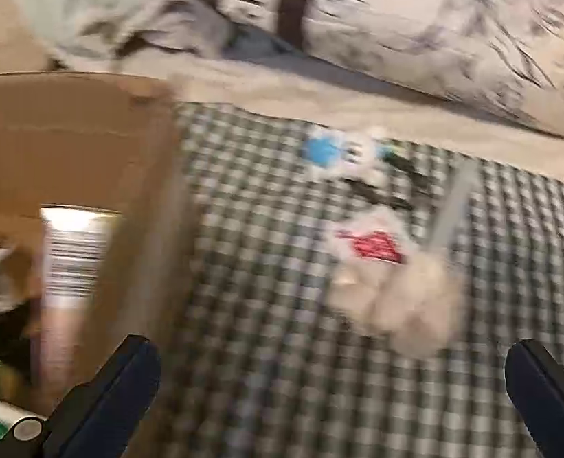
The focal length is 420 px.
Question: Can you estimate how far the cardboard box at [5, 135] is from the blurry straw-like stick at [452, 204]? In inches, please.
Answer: 14.8 inches

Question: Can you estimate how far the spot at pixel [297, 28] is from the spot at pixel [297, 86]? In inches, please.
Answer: 4.1 inches

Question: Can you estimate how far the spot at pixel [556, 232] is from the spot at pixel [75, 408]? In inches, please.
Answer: 15.8 inches

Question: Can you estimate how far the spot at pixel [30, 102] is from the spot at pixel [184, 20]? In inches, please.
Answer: 12.4 inches

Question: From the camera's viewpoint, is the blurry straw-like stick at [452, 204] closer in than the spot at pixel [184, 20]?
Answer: Yep.

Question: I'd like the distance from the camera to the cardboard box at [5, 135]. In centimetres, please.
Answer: 26.1 centimetres or so.

